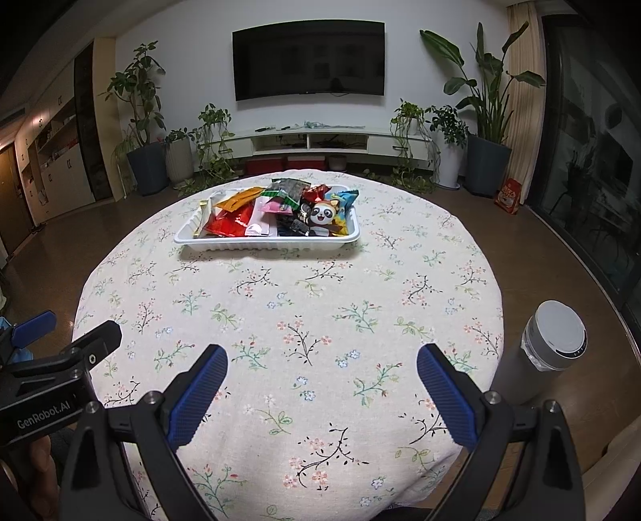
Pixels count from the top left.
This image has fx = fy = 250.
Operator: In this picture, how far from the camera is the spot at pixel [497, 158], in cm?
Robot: 153.6
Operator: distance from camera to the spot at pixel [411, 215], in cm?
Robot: 42.0
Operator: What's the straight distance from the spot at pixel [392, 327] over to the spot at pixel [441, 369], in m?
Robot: 0.164
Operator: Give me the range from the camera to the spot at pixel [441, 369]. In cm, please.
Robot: 8.5
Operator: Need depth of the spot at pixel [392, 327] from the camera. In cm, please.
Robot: 24.6
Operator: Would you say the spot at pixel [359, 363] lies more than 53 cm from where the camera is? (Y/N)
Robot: N.
